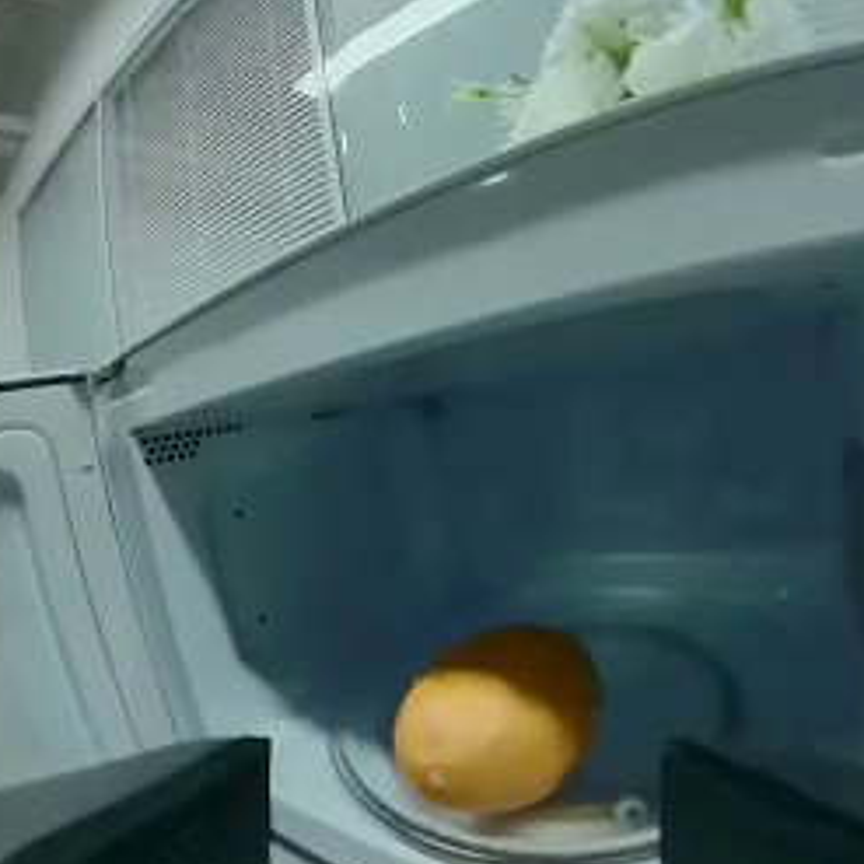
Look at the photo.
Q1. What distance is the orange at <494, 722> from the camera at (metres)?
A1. 0.165m.

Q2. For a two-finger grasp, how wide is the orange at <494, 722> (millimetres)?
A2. 72mm.

